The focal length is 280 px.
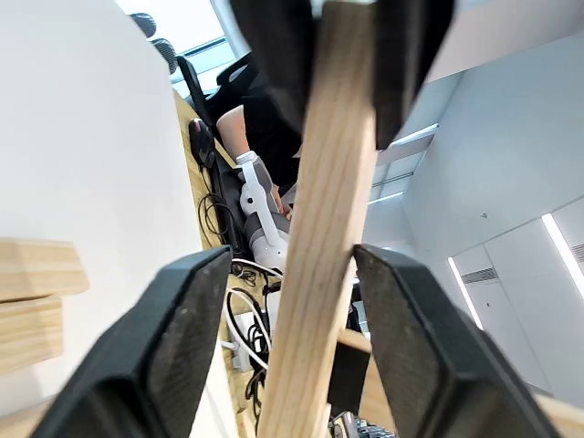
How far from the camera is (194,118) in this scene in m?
0.59

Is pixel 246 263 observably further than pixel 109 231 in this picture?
Yes

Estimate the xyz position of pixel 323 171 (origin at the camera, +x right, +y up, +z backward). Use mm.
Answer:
(11, 21, -93)

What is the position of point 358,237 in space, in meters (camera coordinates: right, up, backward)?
(0.026, -0.001, -0.107)

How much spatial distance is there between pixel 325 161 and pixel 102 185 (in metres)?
0.26

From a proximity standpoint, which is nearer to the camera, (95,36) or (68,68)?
(68,68)

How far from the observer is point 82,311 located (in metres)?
0.21

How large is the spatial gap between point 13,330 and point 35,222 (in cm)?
8.9

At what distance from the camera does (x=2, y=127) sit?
190 millimetres

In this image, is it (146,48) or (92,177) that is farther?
(146,48)

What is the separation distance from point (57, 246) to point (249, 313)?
1.163ft

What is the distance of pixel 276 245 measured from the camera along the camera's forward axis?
1.914ft

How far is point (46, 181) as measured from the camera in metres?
0.21

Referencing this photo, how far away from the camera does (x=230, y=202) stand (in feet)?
1.98

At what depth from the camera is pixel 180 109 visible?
534mm

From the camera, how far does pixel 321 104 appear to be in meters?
0.09

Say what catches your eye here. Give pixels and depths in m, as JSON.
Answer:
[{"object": "crossbar", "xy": [319, 229], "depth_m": 0.095}]

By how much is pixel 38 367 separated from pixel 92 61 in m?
0.32
